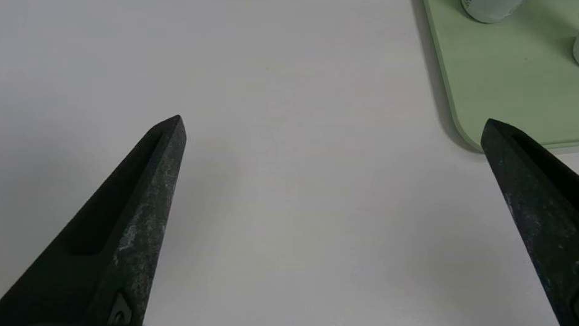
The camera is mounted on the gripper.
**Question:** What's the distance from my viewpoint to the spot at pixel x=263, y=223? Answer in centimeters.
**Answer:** 29.0 centimeters, roughly.

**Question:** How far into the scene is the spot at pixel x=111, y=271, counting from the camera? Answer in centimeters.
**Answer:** Close to 7.3 centimeters.

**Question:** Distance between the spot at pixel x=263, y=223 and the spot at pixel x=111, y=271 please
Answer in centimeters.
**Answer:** About 21.9 centimeters apart.

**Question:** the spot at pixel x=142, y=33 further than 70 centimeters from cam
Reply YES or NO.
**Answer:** NO

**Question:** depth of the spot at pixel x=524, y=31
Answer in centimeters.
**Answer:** The spot at pixel x=524, y=31 sits about 35.1 centimeters away.

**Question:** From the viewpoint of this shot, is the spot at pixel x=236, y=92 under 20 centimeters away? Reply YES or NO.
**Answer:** NO

